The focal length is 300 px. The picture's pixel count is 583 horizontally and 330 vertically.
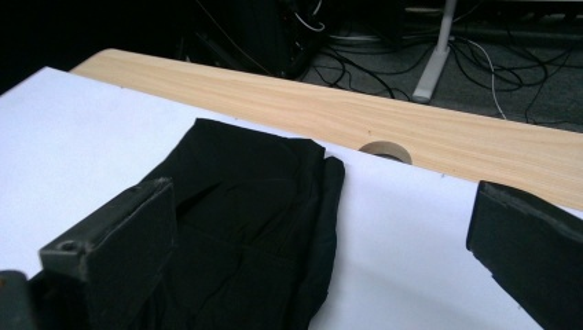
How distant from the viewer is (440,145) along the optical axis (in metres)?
0.265

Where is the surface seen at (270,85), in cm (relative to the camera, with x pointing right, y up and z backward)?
(-2.6, 9.9, -37.3)

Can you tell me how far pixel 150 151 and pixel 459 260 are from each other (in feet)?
0.928

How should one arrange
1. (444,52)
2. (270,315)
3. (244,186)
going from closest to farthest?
(270,315) < (244,186) < (444,52)

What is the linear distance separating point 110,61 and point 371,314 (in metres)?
0.558

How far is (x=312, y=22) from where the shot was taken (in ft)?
4.662

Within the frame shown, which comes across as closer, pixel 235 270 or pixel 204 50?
pixel 235 270

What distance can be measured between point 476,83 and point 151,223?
1.450 metres

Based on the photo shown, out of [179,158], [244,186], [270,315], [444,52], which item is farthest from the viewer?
[444,52]

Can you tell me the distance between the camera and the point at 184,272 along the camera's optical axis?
0.194 m

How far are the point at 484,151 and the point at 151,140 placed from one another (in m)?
0.316

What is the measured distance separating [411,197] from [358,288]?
0.076 meters

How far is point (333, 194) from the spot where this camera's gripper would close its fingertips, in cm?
10.5

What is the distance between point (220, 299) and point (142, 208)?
0.133 metres

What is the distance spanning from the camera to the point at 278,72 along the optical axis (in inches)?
56.86

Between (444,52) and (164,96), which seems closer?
(164,96)

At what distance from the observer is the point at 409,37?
1.468 meters

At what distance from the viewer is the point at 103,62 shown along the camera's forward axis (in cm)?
51.2

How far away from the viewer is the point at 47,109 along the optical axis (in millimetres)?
401

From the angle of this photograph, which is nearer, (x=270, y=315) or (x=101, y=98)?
(x=270, y=315)

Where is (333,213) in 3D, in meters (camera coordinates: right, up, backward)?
(0.029, -0.034, -0.206)

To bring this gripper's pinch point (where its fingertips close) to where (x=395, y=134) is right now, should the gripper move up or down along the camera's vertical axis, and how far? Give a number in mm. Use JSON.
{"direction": "up", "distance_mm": 36}

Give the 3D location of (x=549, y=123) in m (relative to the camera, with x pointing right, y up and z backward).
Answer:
(0.904, 0.147, -1.039)

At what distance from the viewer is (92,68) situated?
1.662 ft

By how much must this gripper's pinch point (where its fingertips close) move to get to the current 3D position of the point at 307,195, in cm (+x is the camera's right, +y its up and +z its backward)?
(0.3, -1.5, -10.0)

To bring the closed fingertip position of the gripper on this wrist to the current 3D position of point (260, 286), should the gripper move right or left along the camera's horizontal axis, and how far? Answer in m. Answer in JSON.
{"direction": "left", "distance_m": 0.027}

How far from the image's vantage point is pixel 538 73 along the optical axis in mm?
1193
